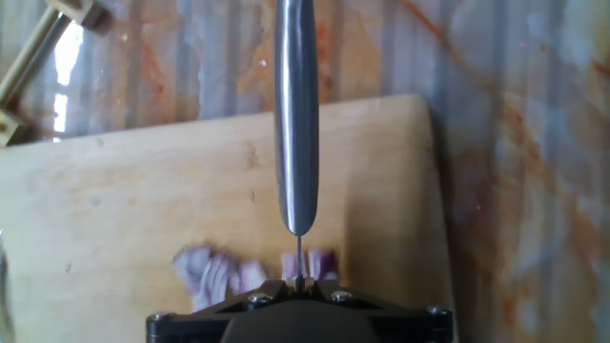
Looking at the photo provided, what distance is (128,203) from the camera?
1.062 feet

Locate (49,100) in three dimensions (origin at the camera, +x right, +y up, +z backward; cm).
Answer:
(-21.0, 5.4, -35.1)

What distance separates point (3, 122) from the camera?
1.111 ft

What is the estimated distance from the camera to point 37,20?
1.155 ft

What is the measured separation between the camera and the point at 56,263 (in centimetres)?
33.0

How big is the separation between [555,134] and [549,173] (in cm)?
2.9

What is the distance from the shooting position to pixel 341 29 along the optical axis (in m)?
0.33

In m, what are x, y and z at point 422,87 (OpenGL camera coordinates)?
(0.086, 0.060, -0.323)

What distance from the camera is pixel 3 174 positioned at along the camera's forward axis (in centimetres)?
33.4

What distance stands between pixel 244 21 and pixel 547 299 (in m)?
0.31

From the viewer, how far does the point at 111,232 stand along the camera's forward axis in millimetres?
325

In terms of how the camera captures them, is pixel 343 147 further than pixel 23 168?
No

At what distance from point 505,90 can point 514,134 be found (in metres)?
0.03

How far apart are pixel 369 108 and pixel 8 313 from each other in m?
0.33

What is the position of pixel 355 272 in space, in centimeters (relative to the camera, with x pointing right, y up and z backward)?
(3.5, -7.5, -31.0)

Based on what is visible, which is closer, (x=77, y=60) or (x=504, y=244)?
(x=504, y=244)

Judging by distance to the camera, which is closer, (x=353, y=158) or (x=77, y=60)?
(x=353, y=158)

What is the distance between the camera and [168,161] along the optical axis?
32.1 centimetres

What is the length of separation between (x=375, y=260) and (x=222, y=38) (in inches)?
8.08

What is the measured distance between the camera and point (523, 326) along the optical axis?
12.35 inches

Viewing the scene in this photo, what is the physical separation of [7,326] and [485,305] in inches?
14.87
